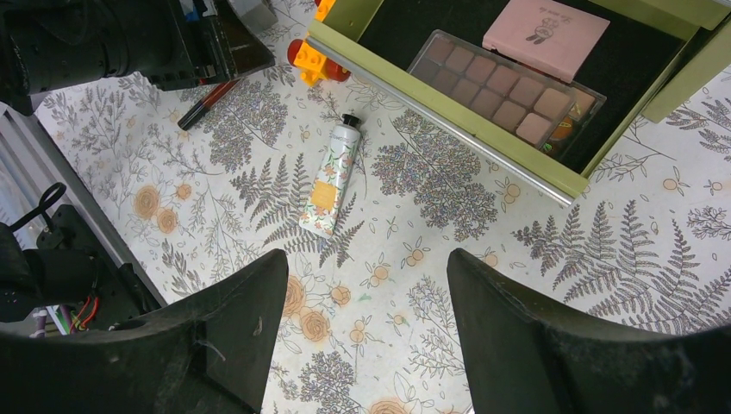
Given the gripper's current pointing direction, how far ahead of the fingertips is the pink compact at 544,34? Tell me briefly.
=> Something like 7.7 in.
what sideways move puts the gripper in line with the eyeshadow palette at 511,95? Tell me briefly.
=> 4.2 in to the right or so.
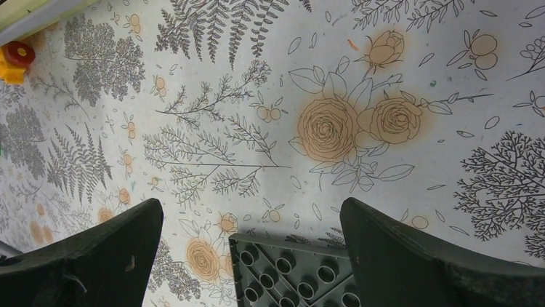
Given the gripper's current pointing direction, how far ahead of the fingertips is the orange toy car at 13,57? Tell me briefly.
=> Something like 9.6 in.
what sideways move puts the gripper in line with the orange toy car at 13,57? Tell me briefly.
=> 10.9 in to the left or so.
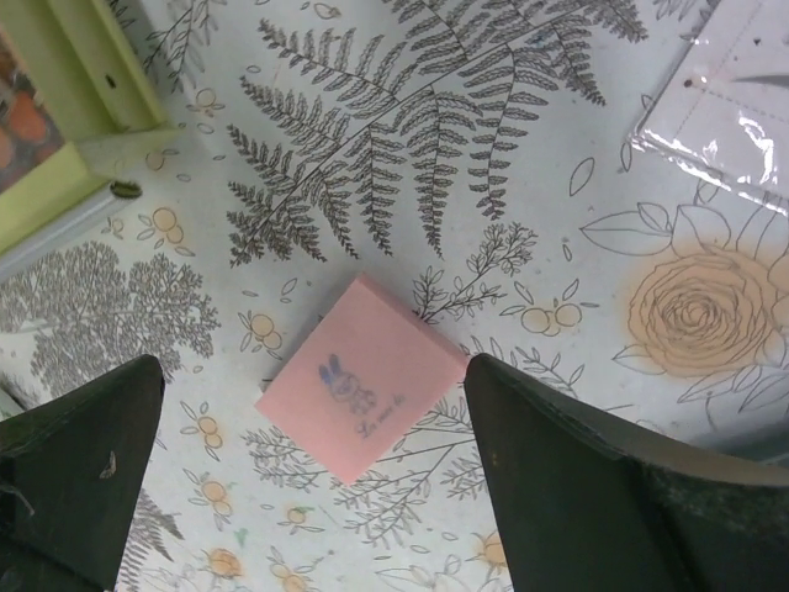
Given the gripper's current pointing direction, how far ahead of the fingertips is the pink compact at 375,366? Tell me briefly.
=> Something like 1.0 in.
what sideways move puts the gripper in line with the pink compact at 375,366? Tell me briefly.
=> 0.9 in to the right or so.
